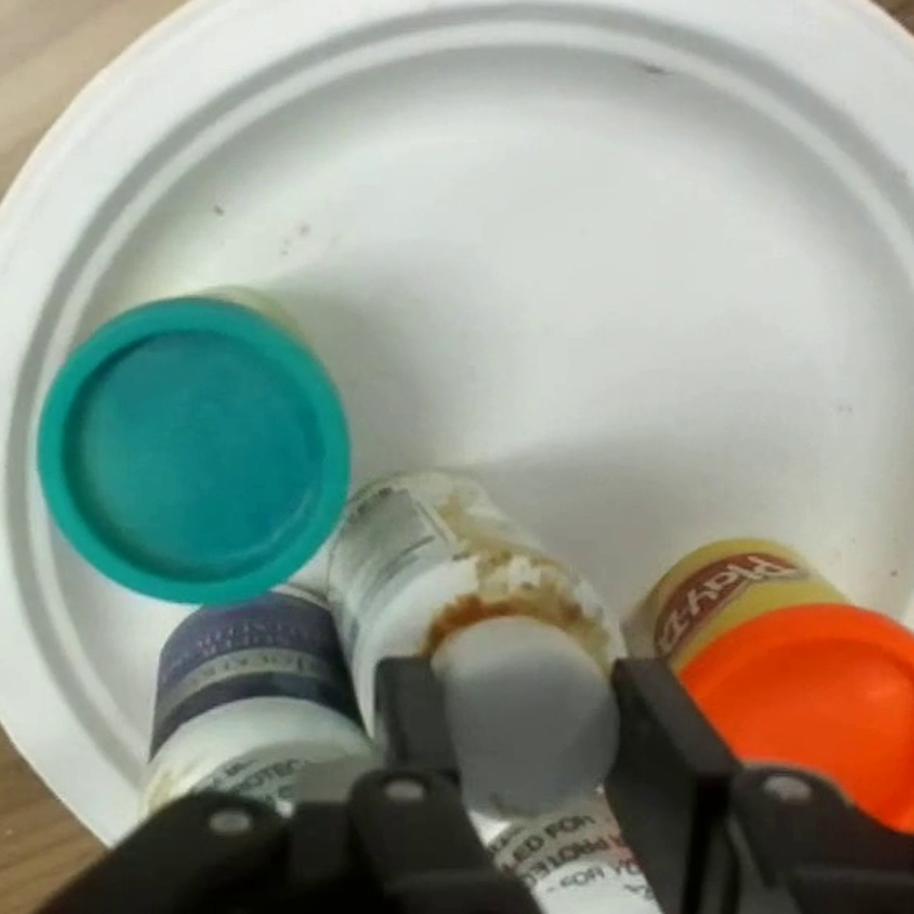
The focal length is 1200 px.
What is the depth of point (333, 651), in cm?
22.0
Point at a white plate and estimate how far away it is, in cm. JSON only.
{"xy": [628, 208], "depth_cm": 22.7}
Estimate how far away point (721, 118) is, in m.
0.21
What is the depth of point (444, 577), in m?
0.18
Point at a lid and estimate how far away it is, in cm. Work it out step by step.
Pixel: (192, 441)
Opposite edges: (38, 451), (348, 451)
Apparent span = 348 - 38 = 310 px
Real span ~ 5.0 cm
Depth = focal length * real span / apparent span = 1200 * 5.0 / 310 = 19.4 cm
